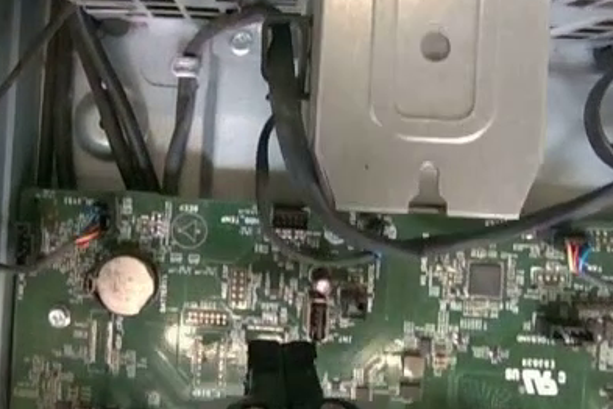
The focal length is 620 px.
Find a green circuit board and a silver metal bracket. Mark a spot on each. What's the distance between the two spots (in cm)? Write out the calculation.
Green circuit board: at (451, 331), depth ≈ 21.1 cm
Silver metal bracket: at (431, 28), depth ≈ 13.1 cm
Difference across the image ≈ 9.7 cm
Depth difference = 21.1 - 13.1 = 8.0 cm
Distance = √(difference across the image² + depth difference²) = √(9.7² + 8.0²) = 12.6 cm
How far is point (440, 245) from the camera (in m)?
0.200
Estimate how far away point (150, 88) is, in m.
0.232
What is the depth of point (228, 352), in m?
0.213
